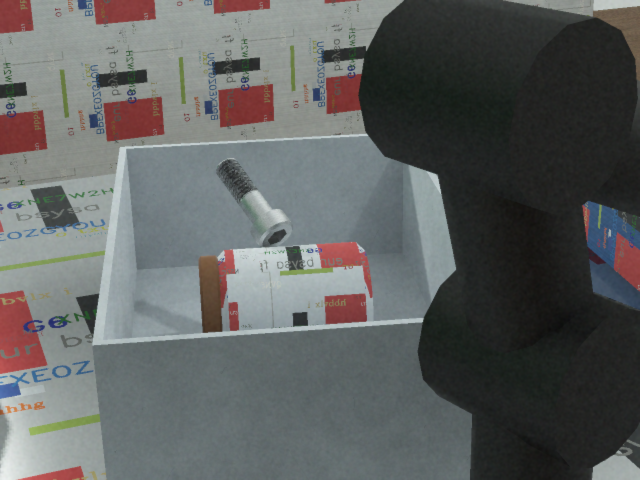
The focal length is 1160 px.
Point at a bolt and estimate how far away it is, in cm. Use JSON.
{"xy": [255, 206], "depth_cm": 90.3}
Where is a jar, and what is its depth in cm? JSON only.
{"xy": [285, 287], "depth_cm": 85.4}
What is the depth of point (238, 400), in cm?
70.4
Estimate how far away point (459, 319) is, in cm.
54.8
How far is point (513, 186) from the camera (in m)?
0.446
